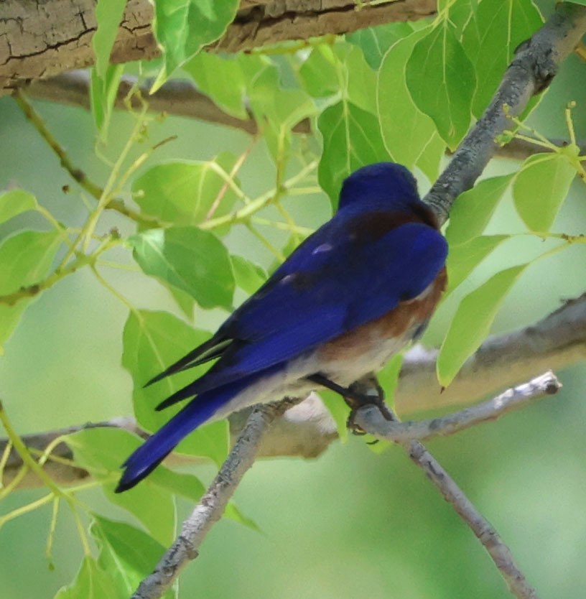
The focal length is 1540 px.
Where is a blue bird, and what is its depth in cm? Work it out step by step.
Position in the image: (317, 312)
Edges: (116, 490), (432, 214)
Size in the image = √((432 − 116)² + (490 − 214)²) = 420 px
True size ≈ 15.3 cm
Depth = focal length × true size / size in the image = 1540 × 15.3 / 420 = 56.1 cm
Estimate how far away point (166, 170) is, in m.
0.56
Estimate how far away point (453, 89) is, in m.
0.48
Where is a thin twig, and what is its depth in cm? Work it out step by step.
Position in the image: (457, 417)
Edges: (370, 433), (561, 387)
Size in the image = √((561 − 370)² + (433 − 387)²) = 196 px
True size ≈ 5.5 cm
Depth = focal length × true size / size in the image = 1540 × 5.5 / 196 = 43.2 cm
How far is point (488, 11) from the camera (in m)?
0.50
